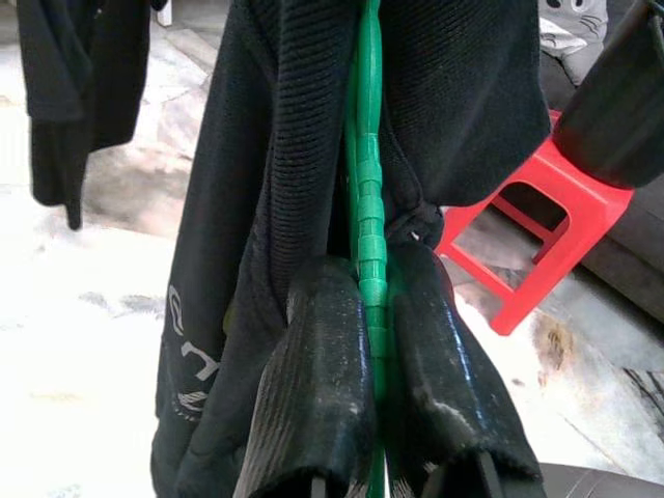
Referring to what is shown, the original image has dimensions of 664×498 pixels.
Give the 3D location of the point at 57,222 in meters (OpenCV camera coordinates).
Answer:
(-0.638, -0.058, 0.972)

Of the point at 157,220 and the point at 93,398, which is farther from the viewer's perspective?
the point at 157,220

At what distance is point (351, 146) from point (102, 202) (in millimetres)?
1100

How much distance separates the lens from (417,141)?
117mm

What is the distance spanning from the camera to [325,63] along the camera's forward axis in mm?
80

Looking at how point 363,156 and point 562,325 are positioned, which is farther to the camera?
point 562,325

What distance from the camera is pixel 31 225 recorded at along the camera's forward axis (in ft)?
3.131

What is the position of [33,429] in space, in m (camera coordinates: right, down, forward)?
(-0.521, 0.315, 0.730)

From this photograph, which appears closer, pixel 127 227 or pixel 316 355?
pixel 316 355

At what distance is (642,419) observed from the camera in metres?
1.012

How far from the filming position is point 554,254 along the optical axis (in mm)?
901

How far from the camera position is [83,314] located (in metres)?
0.862

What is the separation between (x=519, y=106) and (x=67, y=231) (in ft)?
3.502

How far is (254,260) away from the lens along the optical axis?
0.361 ft

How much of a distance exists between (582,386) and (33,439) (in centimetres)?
116.6

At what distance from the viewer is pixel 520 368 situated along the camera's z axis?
1020 mm

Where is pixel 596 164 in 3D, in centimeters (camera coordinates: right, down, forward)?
(53.1, -16.9, 85.1)

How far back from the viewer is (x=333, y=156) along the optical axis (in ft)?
0.303

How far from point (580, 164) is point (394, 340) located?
954 millimetres

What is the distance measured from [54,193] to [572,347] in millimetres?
1248

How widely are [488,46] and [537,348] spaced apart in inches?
44.14

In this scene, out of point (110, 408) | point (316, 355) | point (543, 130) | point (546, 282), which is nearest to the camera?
point (316, 355)

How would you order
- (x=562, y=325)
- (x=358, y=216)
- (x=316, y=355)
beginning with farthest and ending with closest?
1. (x=562, y=325)
2. (x=358, y=216)
3. (x=316, y=355)
